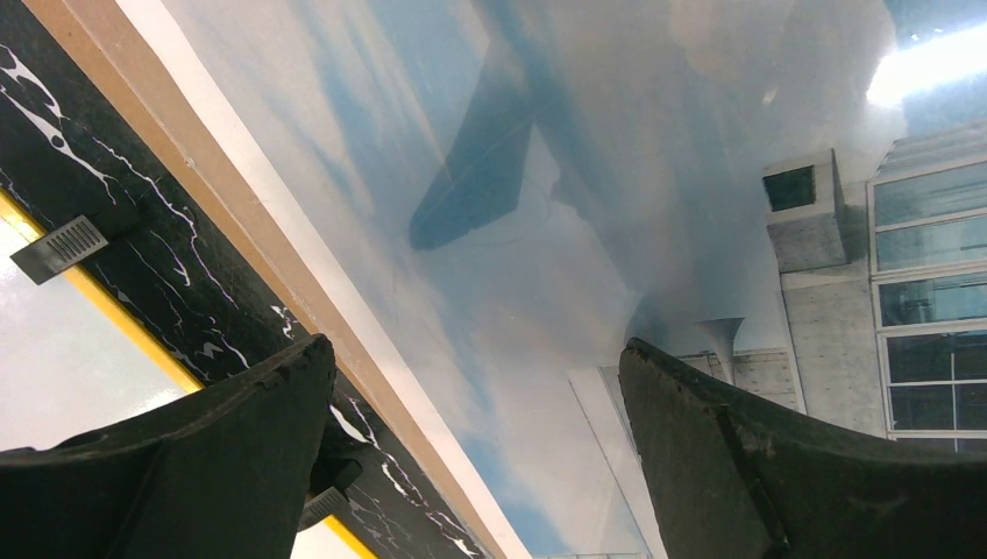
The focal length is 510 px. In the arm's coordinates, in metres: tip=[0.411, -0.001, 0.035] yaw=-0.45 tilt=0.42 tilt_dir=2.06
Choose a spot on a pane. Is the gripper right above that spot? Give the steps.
Pane: pixel (920, 402)
Going straight down, the gripper lands at: (493, 312)
Gap right in the image ~ 0.116 m
Gap up in the image ~ 0.004 m
Image right, in the arm's axes = (cos(yaw), sin(yaw)) = (cos(-0.45), sin(-0.45)) = (0.900, -0.435)
Image up, in the arm's axes = (-sin(yaw), cos(yaw)) = (0.435, 0.900)
Move = gap right * image right + gap up * image up = 0.116 * (0.900, -0.435) + 0.004 * (0.435, 0.900) = (0.106, -0.047) m
Goal = tip + move = (0.411, -0.001) + (0.106, -0.047) = (0.517, -0.048) m
Length of the move = sqrt(0.106**2 + (-0.047)**2) = 0.116 m
Lined up (within 0.02 m)? 0.116 >= 0.02, so no
